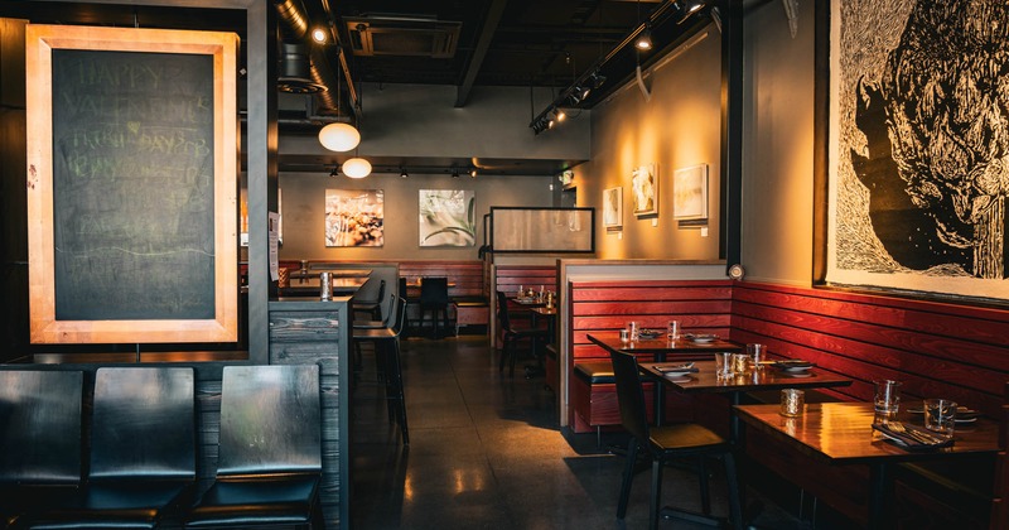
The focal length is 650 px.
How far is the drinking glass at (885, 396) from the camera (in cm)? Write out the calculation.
Endpoints: (887, 379), (887, 417)
Physical size ≈ 15.7 cm
Size in the image = 417 − 379 = 38 px
Distance = focal length × physical size / size in the image = 650 × 15.7 / 38 = 268.6 cm
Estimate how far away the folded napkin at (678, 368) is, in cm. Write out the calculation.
Endpoints: (652, 368), (698, 367)
Physical size ≈ 24.6 cm
Size in the image = √((698 − 652)² + (368 − 367)²) = 46 px
Distance = focal length × physical size / size in the image = 650 × 24.6 / 46 = 347.6 cm
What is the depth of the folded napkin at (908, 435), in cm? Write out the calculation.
Endpoints: (872, 426), (951, 446)
Physical size ≈ 28.6 cm
Size in the image = √((951 − 872)² + (446 − 426)²) = 81 px
Distance = focal length × physical size / size in the image = 650 × 28.6 / 81 = 229.5 cm
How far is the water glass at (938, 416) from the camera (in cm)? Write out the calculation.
Endpoints: (940, 399), (941, 434)
Physical size ≈ 13.1 cm
Size in the image = √((941 − 940)² + (434 − 399)²) = 35 px
Distance = focal length × physical size / size in the image = 650 × 13.1 / 35 = 243.3 cm
